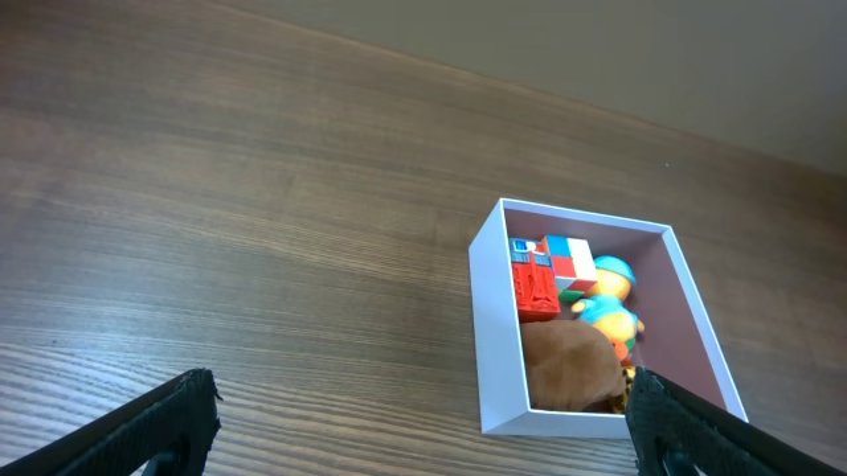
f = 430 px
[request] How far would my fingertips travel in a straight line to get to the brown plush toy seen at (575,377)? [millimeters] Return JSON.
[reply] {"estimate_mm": 270}
